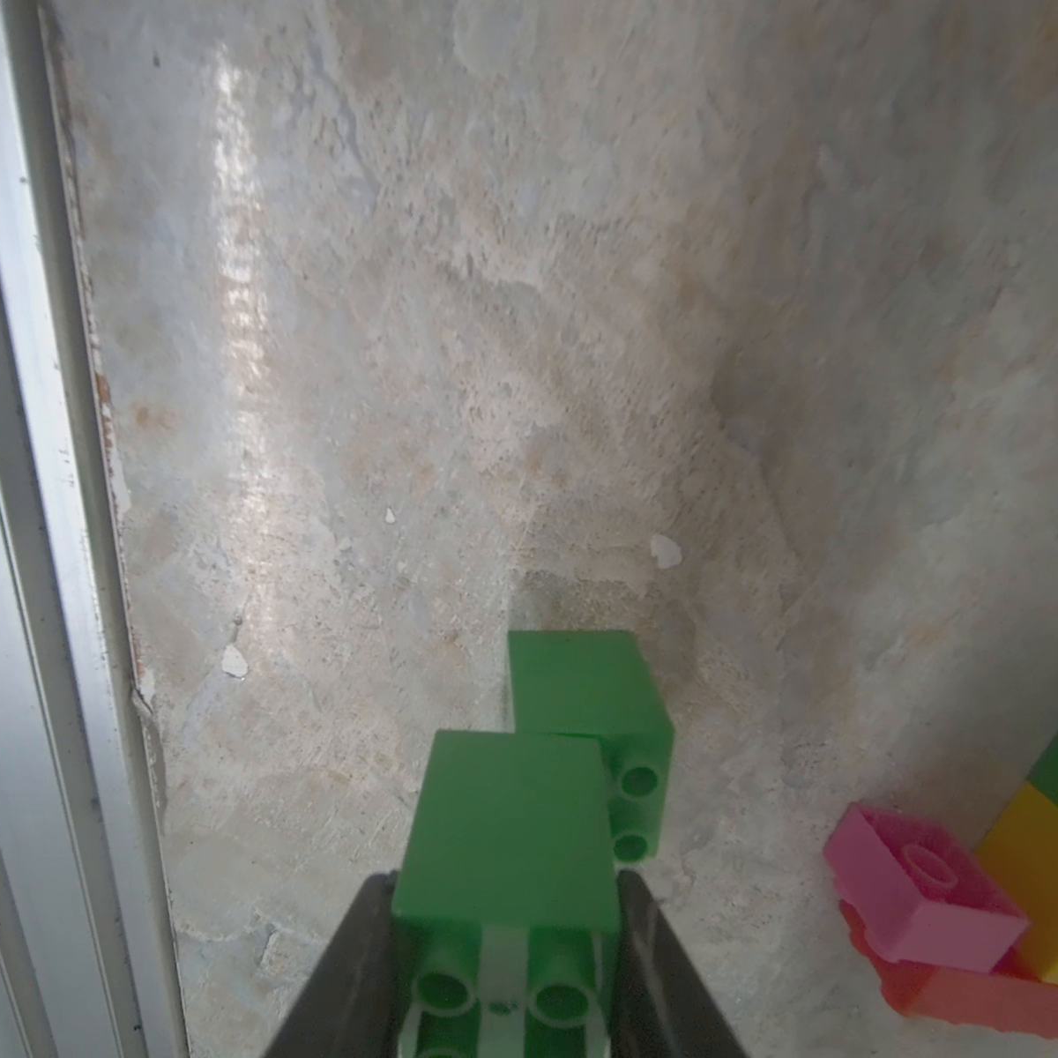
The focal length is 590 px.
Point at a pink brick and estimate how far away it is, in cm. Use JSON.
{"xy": [937, 912], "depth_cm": 15.0}
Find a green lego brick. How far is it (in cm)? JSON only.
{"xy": [584, 689], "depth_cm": 13.1}
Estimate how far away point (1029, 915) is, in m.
0.16
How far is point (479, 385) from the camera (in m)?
0.13
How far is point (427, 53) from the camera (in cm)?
11.0
